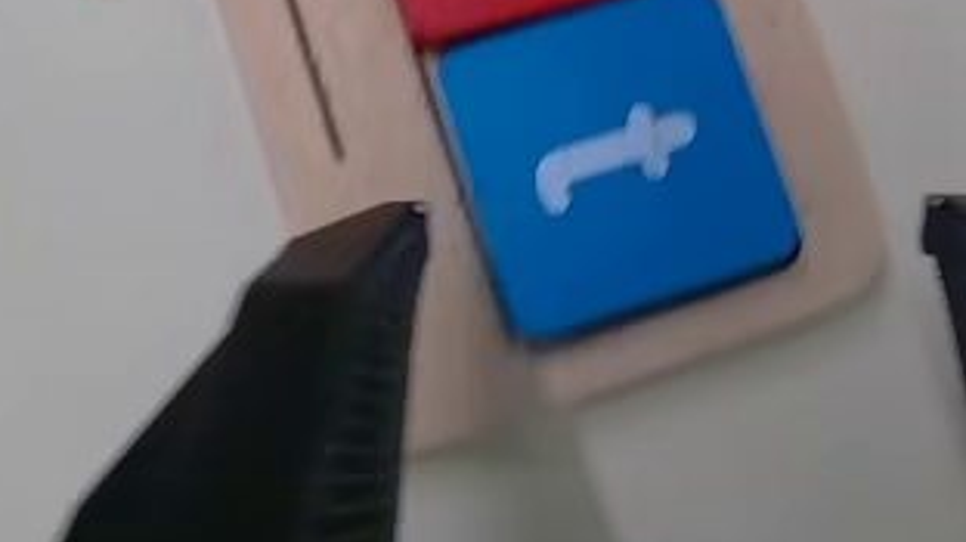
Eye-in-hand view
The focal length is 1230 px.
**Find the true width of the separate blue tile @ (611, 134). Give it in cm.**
Close to 3.2 centimetres.

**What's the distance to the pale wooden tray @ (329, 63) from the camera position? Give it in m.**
Looks like 0.140 metres.

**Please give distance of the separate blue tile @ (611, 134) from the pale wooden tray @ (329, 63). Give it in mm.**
It comes to 34 millimetres.

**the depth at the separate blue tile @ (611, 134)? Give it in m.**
The camera is 0.132 metres from the separate blue tile @ (611, 134).

